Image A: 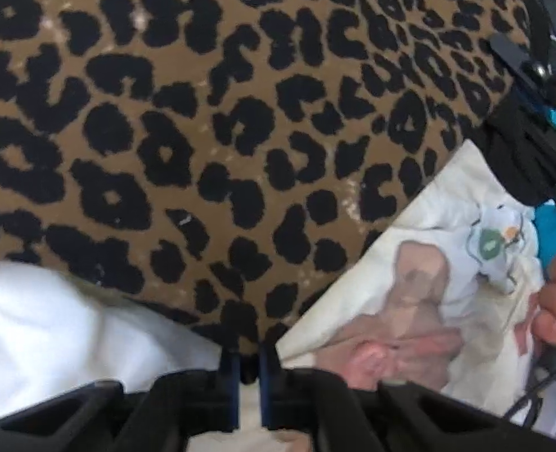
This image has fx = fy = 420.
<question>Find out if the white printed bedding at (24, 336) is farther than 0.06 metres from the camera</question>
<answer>Yep.</answer>
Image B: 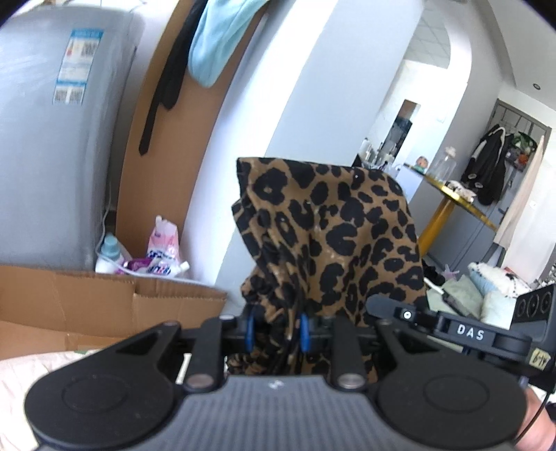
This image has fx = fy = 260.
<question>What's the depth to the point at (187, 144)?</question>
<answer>About 0.661 metres.</answer>
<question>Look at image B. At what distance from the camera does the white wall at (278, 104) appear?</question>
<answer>About 0.409 metres.</answer>
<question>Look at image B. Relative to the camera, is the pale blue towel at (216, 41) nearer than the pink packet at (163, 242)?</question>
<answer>Yep.</answer>
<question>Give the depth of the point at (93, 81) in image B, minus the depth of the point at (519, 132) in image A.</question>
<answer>0.131 metres.</answer>
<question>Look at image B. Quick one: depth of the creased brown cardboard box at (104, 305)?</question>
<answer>About 0.483 metres.</answer>
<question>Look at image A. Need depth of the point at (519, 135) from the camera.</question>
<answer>About 0.213 metres.</answer>
